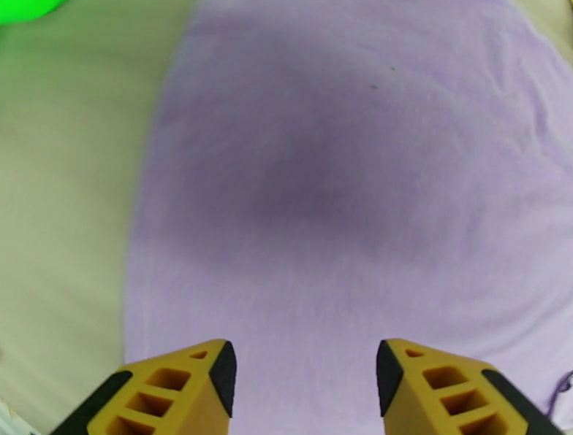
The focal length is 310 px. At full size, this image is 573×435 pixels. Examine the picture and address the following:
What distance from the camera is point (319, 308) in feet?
0.468

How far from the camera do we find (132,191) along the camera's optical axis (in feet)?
0.431

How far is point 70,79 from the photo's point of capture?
121mm

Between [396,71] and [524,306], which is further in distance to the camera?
[524,306]

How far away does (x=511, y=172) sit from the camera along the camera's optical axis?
0.459 ft

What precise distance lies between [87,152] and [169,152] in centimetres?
4.8

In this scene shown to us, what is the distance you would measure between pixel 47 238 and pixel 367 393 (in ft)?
0.672

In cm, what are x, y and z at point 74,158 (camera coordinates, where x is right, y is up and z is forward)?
(-11.1, 3.0, 12.7)

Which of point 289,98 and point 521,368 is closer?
point 289,98

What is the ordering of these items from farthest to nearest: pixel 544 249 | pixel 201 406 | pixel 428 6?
pixel 544 249 → pixel 428 6 → pixel 201 406

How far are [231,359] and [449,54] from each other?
17.5 cm

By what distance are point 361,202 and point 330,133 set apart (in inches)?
1.35

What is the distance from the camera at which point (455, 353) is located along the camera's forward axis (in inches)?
5.98

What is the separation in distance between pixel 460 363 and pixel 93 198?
0.166 m

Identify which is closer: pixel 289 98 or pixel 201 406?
pixel 201 406

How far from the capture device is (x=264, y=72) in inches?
5.02

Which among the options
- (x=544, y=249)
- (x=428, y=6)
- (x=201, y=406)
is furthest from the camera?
(x=544, y=249)

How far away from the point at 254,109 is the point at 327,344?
0.118m

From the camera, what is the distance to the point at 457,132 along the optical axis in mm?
135

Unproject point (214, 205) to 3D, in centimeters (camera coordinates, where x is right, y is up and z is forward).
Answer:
(-3.2, 0.5, 13.4)

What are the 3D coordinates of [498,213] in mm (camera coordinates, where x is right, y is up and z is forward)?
(120, 2, 142)

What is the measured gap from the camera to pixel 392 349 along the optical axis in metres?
0.079

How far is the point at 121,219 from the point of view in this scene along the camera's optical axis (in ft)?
0.435
